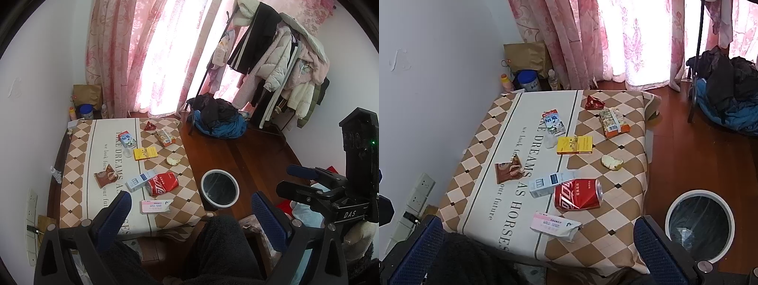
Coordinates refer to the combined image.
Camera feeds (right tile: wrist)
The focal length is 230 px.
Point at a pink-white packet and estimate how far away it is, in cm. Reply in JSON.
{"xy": [556, 225], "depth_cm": 49.4}
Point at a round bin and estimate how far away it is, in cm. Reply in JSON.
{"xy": [701, 225], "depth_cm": 67.3}
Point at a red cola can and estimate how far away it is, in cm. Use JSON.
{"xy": [579, 194], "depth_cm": 51.4}
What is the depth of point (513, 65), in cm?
150.6
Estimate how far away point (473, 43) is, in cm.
119.6
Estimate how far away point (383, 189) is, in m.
0.806
